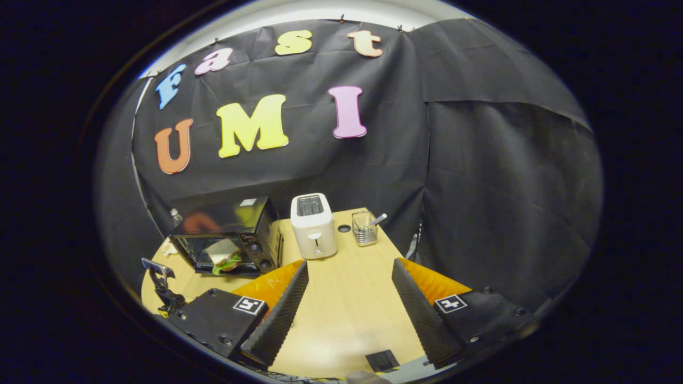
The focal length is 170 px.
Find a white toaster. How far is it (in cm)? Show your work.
Position in the image: (311, 212)
Edges: (293, 229), (333, 223)
Apparent size = √((333 - 293)² + (229 - 223)²) = 40 px
Real size ≈ 11.5 cm
Depth = focal length · real size / apparent size = 170 · 11.5 / 40 = 48.9 cm
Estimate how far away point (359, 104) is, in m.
0.72
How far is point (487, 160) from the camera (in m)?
0.50
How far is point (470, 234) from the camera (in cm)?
64.7
